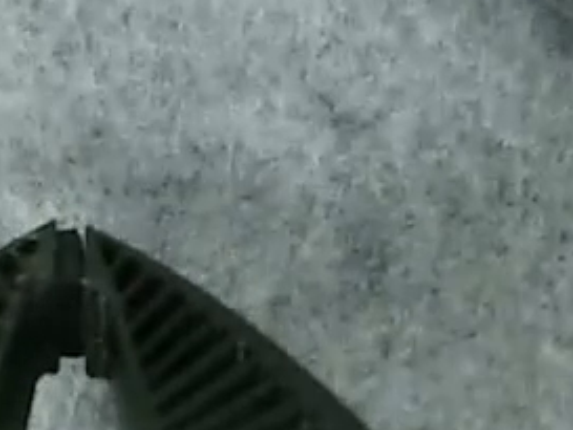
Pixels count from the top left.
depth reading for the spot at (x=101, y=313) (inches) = 4.6
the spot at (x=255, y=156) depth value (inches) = 5.7
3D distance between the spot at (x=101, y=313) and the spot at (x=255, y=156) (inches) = 1.5
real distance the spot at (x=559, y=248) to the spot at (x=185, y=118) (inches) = 2.3
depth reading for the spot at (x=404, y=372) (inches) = 5.8
